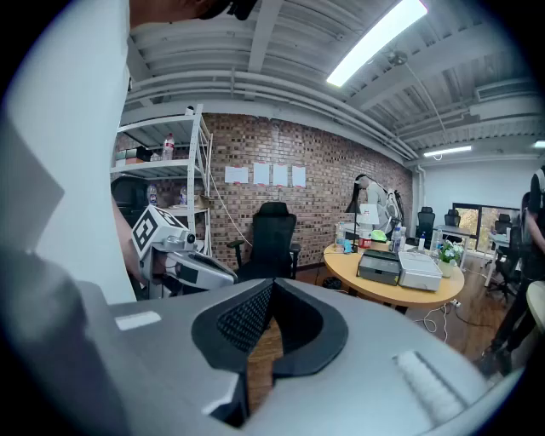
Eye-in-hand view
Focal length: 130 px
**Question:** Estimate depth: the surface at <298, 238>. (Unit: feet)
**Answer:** ~6.4 ft

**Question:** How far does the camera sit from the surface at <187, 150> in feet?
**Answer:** ~4.4 ft

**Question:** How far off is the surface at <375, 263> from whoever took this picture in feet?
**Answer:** ~1.7 ft

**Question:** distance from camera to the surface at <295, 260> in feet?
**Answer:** ~3.7 ft

